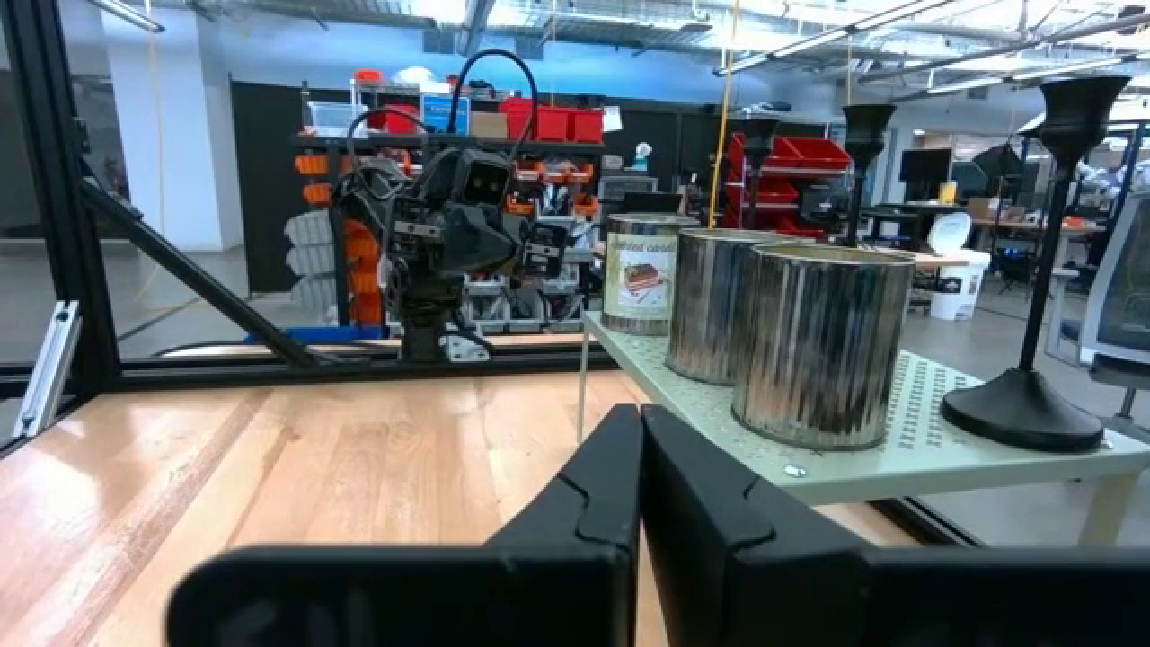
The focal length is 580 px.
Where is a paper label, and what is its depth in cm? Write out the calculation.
Position in the image: (640, 254)
Edges: (637, 319), (642, 236)
Apparent size = sqrt((642 - 637)^2 + (319 - 236)^2) = 83 px
Actual size: about 6.3 cm
Depth = focal length * actual size / apparent size = 580 * 6.3 / 83 = 44.0 cm
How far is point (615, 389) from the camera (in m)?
0.715
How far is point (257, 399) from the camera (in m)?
0.652
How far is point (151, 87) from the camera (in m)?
4.267
